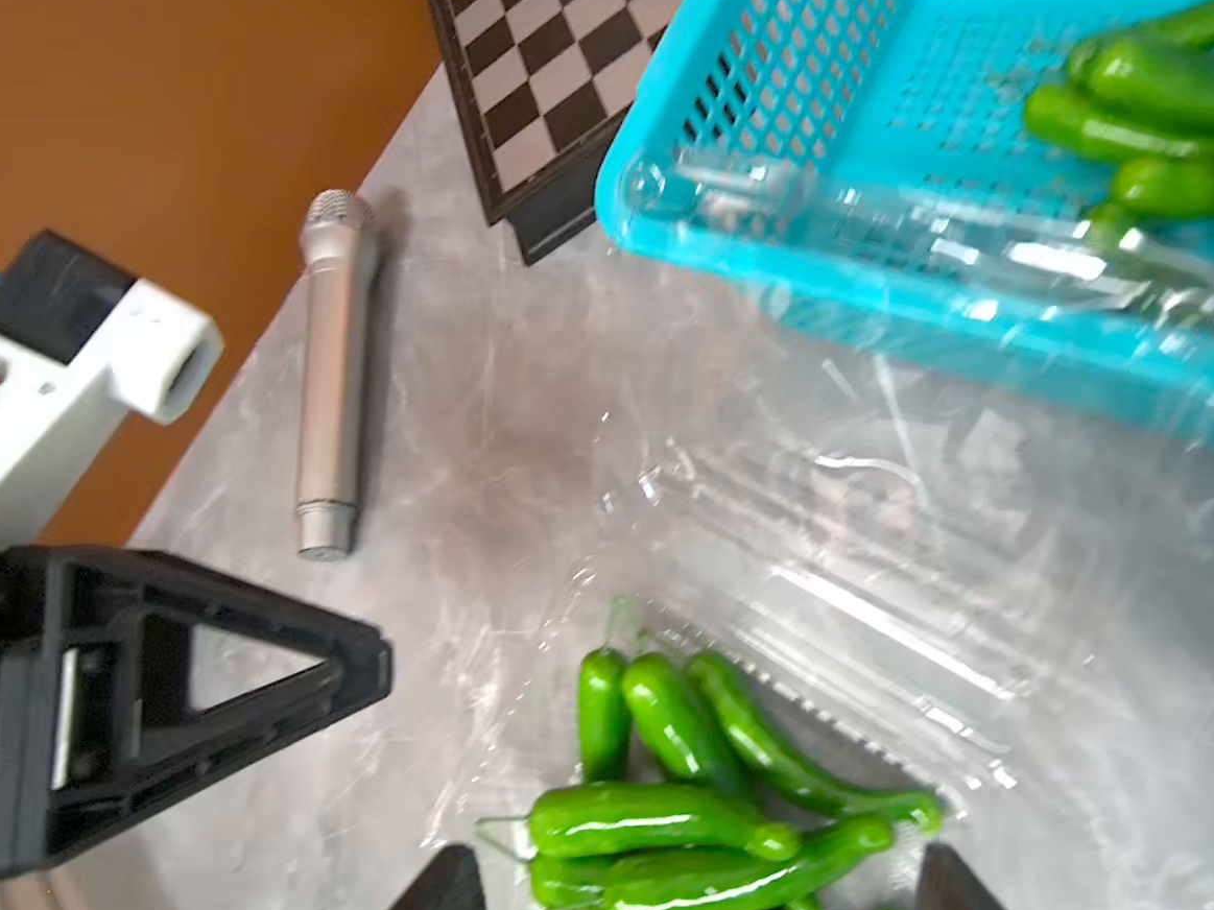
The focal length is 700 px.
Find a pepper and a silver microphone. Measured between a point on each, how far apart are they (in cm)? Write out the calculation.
Pepper: at (787, 769), depth ≈ 25.7 cm
Silver microphone: at (341, 239), depth ≈ 44.9 cm
Difference across the image ≈ 35.5 cm
Depth difference = 44.9 - 25.7 = 19.2 cm
Straight-line distance = sqrt(difference across the image^2 + depth difference^2) = sqrt(35.5^2 + 19.2^2) = 40.4 cm
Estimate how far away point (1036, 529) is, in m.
0.267
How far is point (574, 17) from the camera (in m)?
0.428
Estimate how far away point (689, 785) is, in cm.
25.0
